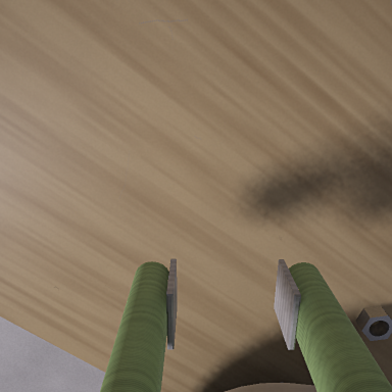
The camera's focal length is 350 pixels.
In the gripper's own coordinates, how far up or down is the nut from its approach axis?
Options: down: 4.8 cm | up: 4.8 cm
down: 4.8 cm

Tell me the sideways offset of the nut relative to the end effector.
Options: left: 7.3 cm | right: 7.3 cm
right: 7.3 cm

if the hand moves 2 cm straight ahead, does it still fall short of the nut
Options: No | Yes
Yes

